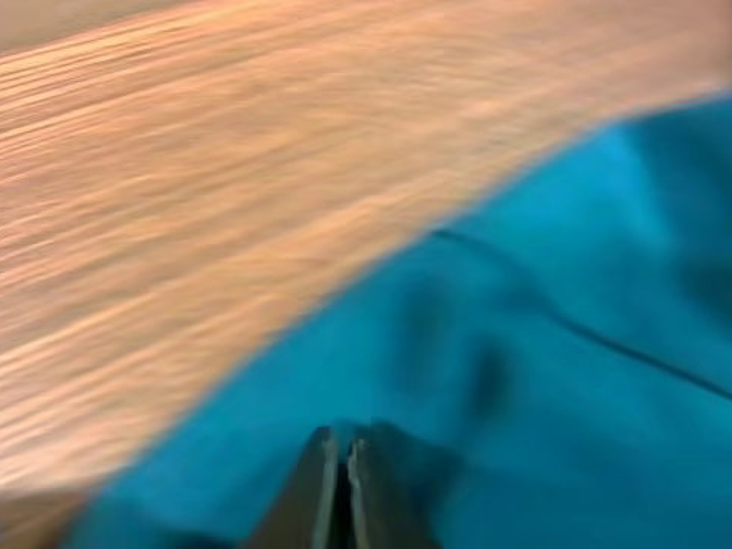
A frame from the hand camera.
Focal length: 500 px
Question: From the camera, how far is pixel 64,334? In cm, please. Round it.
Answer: Roughly 11 centimetres

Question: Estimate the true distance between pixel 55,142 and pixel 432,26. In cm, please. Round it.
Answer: Roughly 13 centimetres

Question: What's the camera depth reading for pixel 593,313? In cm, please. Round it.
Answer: Roughly 13 centimetres

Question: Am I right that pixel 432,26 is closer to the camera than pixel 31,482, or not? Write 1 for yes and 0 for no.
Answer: 0

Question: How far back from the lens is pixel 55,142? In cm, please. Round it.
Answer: Roughly 13 centimetres

